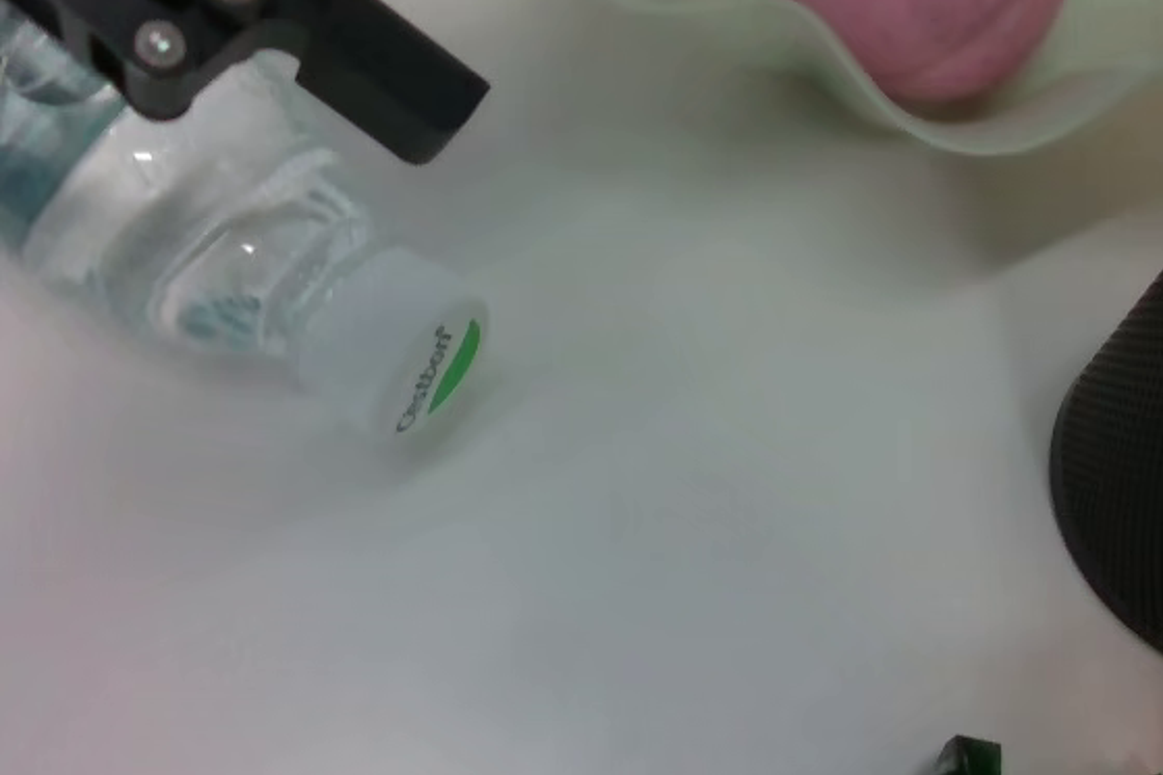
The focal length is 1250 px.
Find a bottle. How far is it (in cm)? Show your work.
Position in the image: (214, 229)
Opposite edges: (170, 342), (281, 76)
Apparent span = sqrt((281 - 170)^2 + (342 - 76)^2) = 288 px
Physical span ≈ 5.2 cm
Depth = focal length * physical span / apparent span = 1250 * 5.2 / 288 = 22.6 cm
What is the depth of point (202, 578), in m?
0.232
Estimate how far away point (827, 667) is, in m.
0.230
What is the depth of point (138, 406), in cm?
24.6
